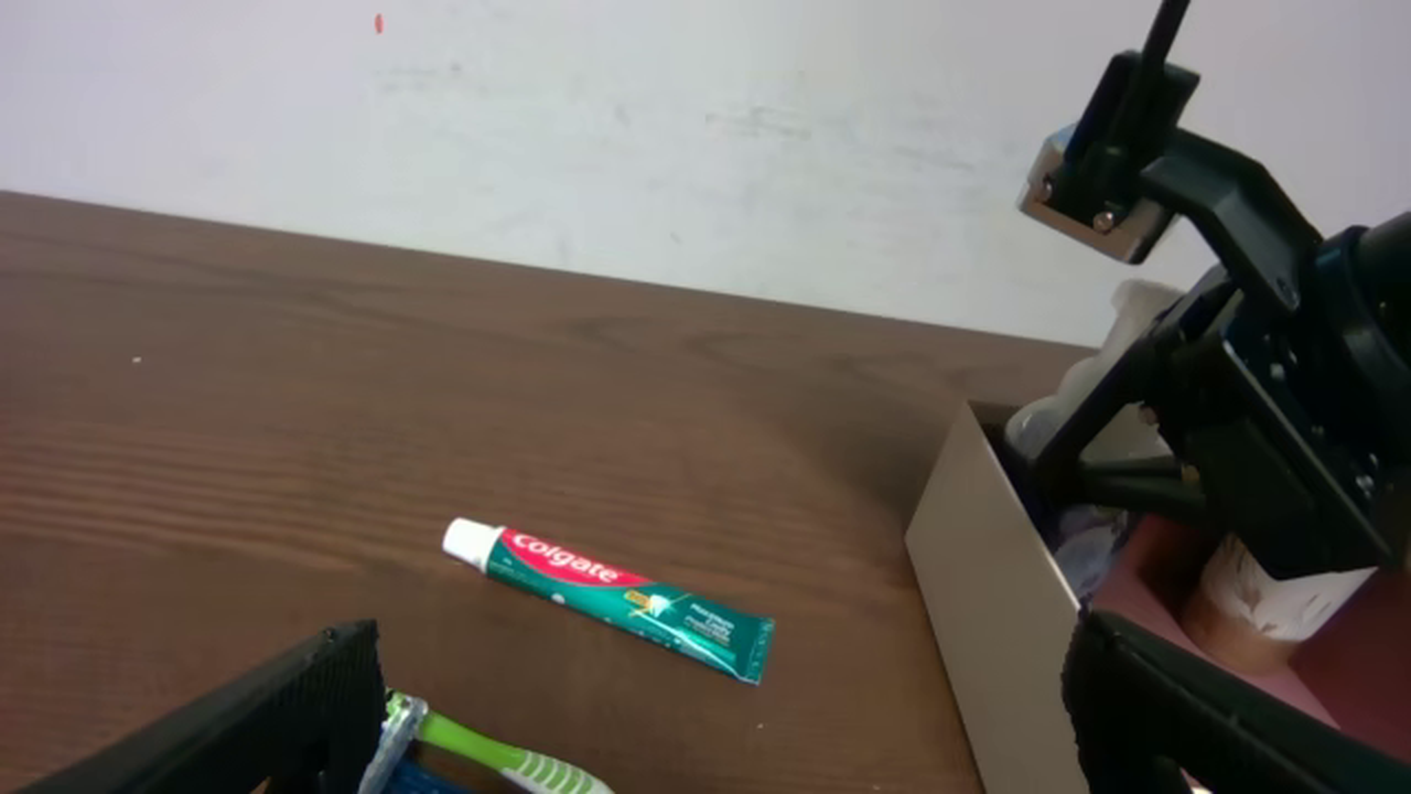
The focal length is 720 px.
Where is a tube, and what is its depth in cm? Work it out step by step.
Location: (717, 636)
Opposite edges: (443, 541), (766, 653)
Size in the image = √((766 - 443)² + (653 - 541)²) = 342 px
Actual size ≈ 14.6 cm
Distance from the camera = focal length × actual size / size in the image = 720 × 14.6 / 342 = 30.7 cm
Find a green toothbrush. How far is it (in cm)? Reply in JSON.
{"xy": [497, 753], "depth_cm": 24.0}
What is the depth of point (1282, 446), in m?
0.169
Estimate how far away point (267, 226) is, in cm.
56.6
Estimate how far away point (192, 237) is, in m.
0.534
